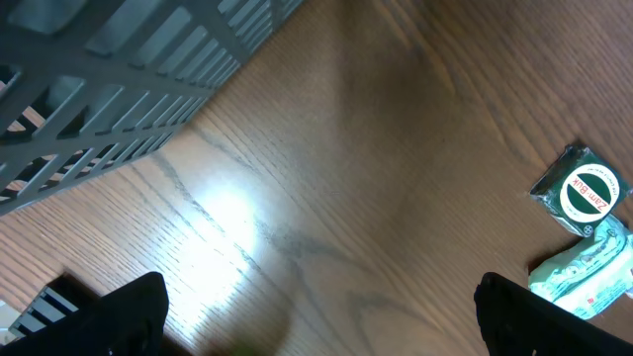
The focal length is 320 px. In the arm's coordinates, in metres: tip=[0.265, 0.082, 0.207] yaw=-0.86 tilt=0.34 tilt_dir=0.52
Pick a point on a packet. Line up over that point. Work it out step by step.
Packet: at (581, 280)
Where the gripper would land: (302, 187)
Offset right in the picture ≈ 0.264 m
Offset up in the picture ≈ -0.084 m
Picture right, in the arm's axes = (cos(yaw), sin(yaw)) = (cos(-0.86), sin(-0.86)) = (0.652, -0.758)
Picture up, in the arm's axes = (-sin(yaw), cos(yaw)) = (0.758, 0.652)
Move = offset right × picture right + offset up × picture up = 0.264 × (0.652, -0.758) + (-0.084) × (0.758, 0.652) = (0.108, -0.255) m
New position = tip + move = (0.265, 0.082) + (0.108, -0.255) = (0.373, -0.173) m
Distance to move = √(0.108² + (-0.255)²) = 0.277 m
Already lined up (within 0.02 m)? 0.277 ≥ 0.02, so no
